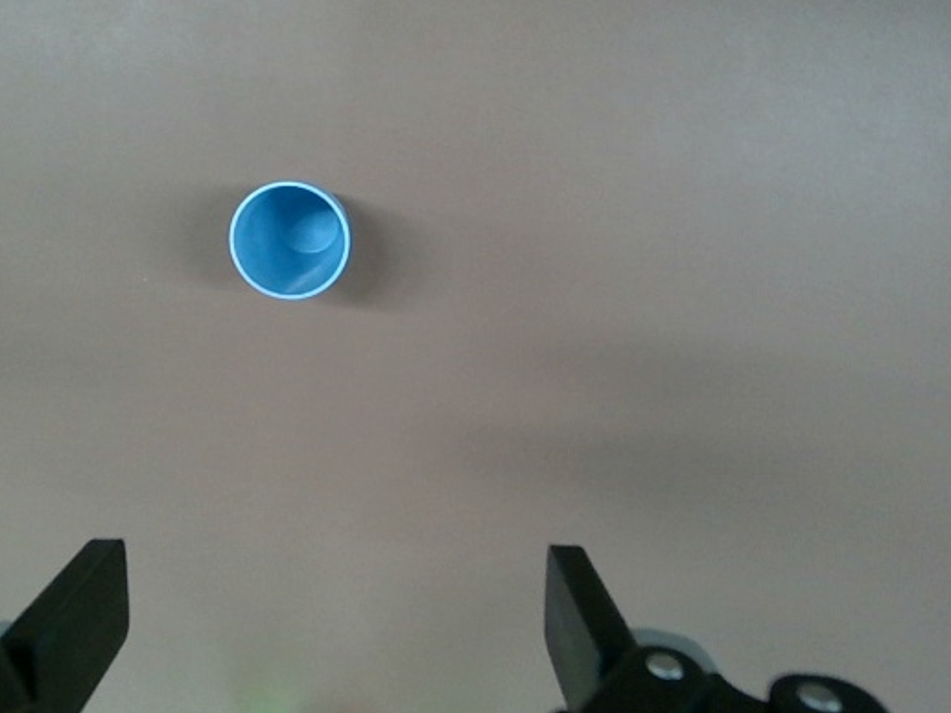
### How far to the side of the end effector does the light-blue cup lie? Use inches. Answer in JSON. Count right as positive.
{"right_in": -2.6}

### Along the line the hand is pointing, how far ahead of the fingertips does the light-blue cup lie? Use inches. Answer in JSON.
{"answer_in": 16.4}

